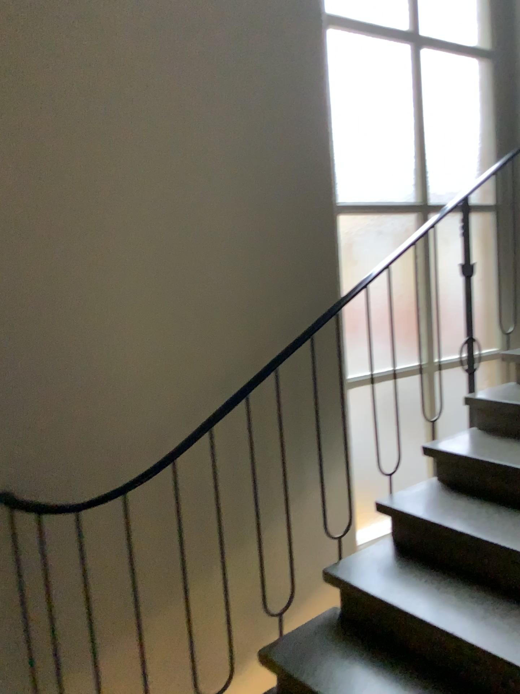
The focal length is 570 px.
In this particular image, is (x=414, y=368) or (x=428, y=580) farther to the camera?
(x=414, y=368)

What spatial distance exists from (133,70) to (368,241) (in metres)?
1.44

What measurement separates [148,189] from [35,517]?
1183mm

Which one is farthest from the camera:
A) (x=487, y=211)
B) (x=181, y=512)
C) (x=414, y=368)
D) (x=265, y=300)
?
(x=487, y=211)

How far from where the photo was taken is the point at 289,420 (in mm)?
2410

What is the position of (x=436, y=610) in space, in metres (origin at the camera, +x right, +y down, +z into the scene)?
(0.56, 0.85, 1.80)

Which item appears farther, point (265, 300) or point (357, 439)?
point (357, 439)

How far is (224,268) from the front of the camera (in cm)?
222

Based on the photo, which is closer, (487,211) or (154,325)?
(154,325)

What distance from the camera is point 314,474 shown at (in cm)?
248

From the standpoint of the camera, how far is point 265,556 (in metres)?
2.43

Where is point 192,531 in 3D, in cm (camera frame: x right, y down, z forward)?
(-26, 74, 222)

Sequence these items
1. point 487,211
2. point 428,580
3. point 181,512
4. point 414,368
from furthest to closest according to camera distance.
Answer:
point 487,211, point 414,368, point 181,512, point 428,580

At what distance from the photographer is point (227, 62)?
2184mm

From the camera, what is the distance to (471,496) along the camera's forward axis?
2293 millimetres

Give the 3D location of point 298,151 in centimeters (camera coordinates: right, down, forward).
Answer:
(16, -78, 238)

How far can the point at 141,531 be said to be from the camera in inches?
81.8

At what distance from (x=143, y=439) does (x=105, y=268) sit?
2.05 feet

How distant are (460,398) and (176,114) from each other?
178cm

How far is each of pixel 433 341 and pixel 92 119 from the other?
2.04m

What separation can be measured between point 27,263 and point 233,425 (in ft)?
3.18

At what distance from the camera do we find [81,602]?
191 centimetres

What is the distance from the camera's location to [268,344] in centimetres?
235
